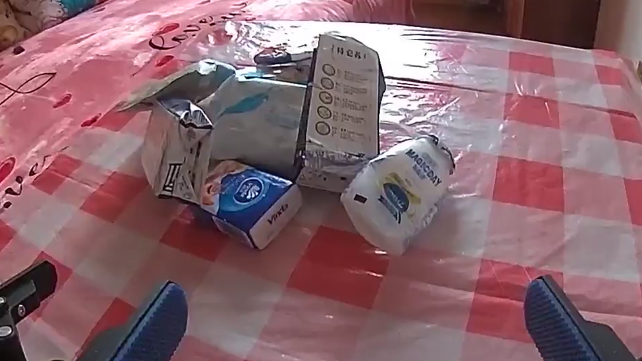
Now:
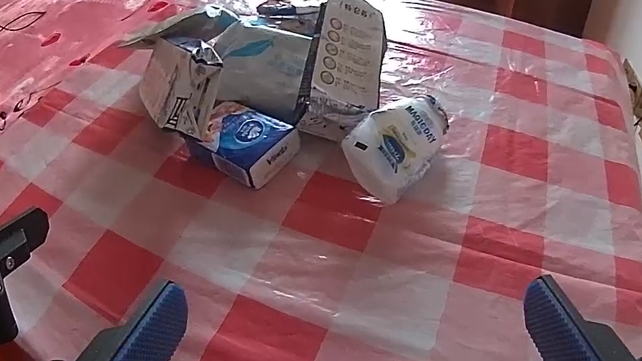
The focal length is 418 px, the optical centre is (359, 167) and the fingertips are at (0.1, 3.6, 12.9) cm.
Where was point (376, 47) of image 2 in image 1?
[372, 90]
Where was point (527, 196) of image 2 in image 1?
[543, 230]
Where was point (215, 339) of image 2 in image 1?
out of view
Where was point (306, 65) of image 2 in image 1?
[302, 116]
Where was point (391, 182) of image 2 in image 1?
[395, 234]
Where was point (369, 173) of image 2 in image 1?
[371, 227]
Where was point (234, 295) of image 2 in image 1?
out of view
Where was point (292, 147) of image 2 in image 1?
[294, 204]
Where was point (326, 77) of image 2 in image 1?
[321, 128]
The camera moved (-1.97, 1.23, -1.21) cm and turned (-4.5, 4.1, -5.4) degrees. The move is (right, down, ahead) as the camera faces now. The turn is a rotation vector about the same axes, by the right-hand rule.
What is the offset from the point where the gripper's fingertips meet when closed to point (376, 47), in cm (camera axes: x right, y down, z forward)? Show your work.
Same point in image 1: (372, 90)
Lens distortion: small
Without the rotation = (372, 90) rotated by (4.5, -4.1, 5.4) degrees = (351, 56)
Shift in x = 351 - 376 = -25 px
Pixels from centre = 351 - 359 = -8 px
Depth = (focal length * move right - pixels from centre * move ahead) / shift = (418 * (-1.97) - (-8) * (-1.21)) / (-25) = (-823.46 - 9.68) / (-25) = -833.14 / (-25) = 33.3 cm
Right of the camera ≈ 1.3 cm
Down from the camera ≈ -9.8 cm
From the fingertips = (right, down, depth) - fingertips = (1.3, -9.8, 33.3) - (0.1, 3.6, 12.9) = (1.2, -13.4, 20.4) cm
Would the fingertips close on that exact spot? no
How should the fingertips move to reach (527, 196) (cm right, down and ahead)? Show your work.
Same point in image 1: (543, 230)
Lens distortion: too large to triangulate
Estimated depth ≈ 29.5 cm
Right of the camera ≈ 12.6 cm
Down from the camera ≈ 2.2 cm
From the fingertips = (right, down, depth) - fingertips = (12.6, 2.2, 29.5) - (0.1, 3.6, 12.9) = (12.5, -1.4, 16.6) cm
Would the fingertips close on that exact spot? no
